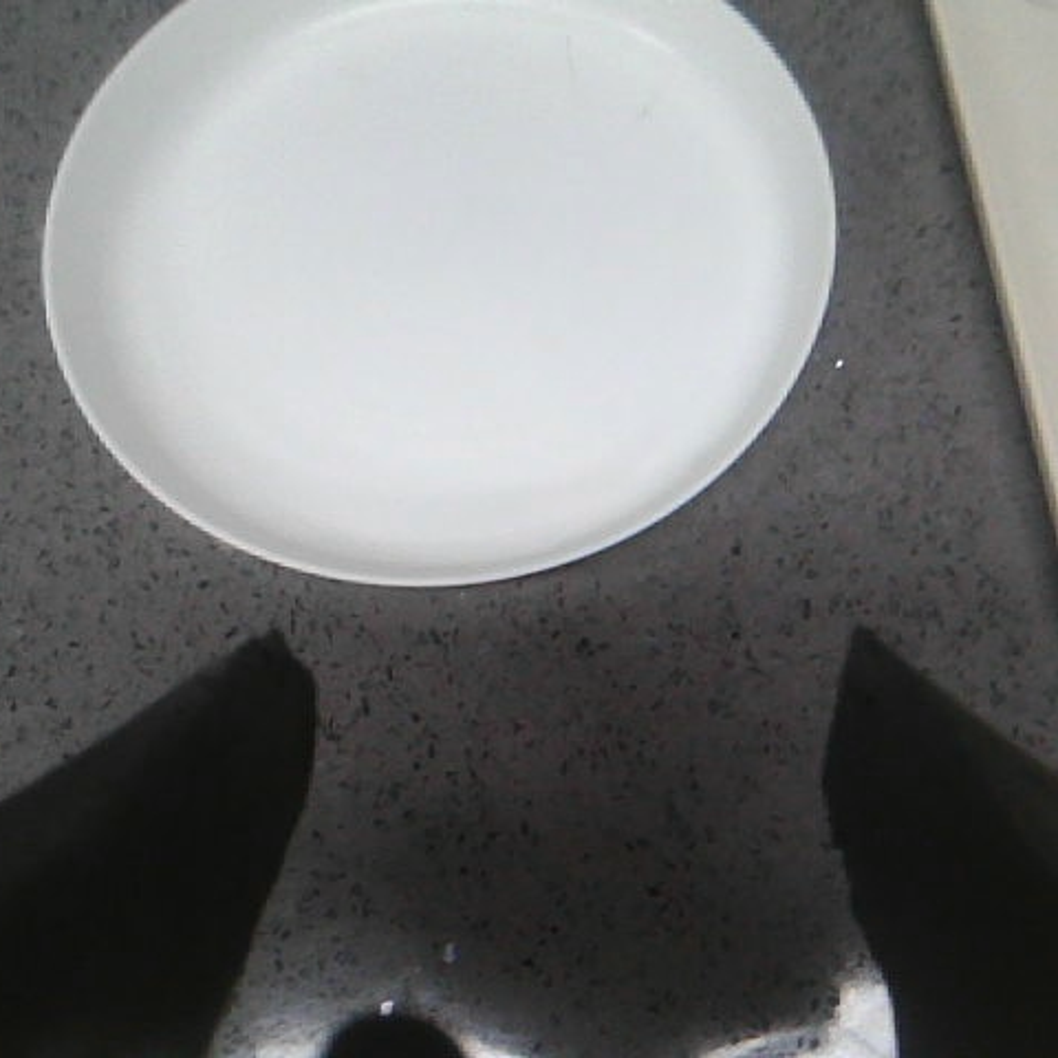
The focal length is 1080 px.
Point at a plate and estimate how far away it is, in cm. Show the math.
Pixel: (439, 267)
Edge pixels: (45, 293), (827, 293)
Apparent size = 827 - 45 = 782 px
True size ≈ 17.8 cm
Depth = focal length × true size / apparent size = 1080 × 17.8 / 782 = 24.6 cm
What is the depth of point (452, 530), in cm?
24.1
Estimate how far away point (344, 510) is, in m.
0.243
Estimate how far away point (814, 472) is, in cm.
24.7
